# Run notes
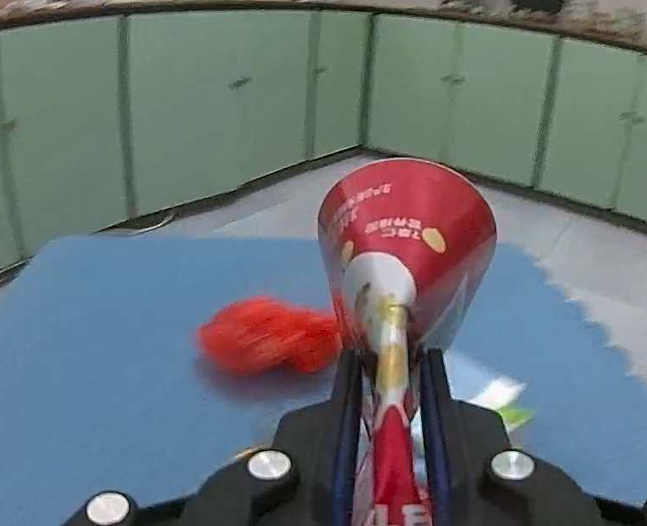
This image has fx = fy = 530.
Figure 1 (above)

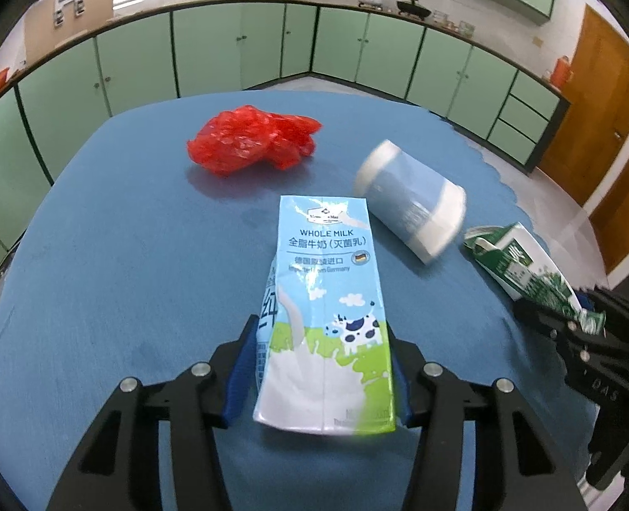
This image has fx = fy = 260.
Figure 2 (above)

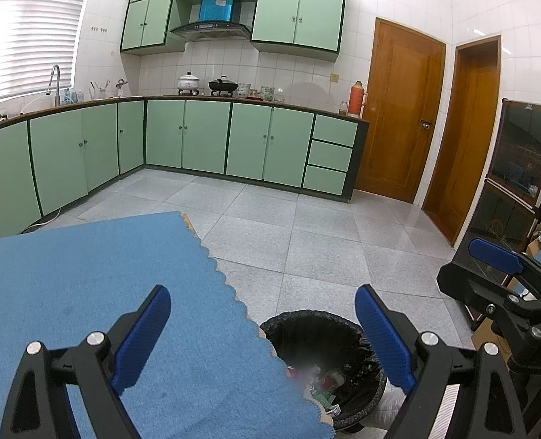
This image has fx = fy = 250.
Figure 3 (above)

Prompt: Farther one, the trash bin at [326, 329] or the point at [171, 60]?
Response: the point at [171, 60]

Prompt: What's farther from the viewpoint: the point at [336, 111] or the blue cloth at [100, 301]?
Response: the point at [336, 111]

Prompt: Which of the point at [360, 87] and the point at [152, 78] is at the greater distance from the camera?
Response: the point at [152, 78]

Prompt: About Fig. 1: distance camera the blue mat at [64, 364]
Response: 37.5 centimetres

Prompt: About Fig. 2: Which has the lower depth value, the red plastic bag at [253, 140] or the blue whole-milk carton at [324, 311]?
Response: the blue whole-milk carton

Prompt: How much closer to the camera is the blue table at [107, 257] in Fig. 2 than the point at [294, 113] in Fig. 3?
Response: 184.8 centimetres

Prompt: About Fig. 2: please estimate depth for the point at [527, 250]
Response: 14.3 centimetres

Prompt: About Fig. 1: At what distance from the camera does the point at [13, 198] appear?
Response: 137.7 centimetres

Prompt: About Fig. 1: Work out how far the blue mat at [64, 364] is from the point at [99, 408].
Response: 6.4 centimetres

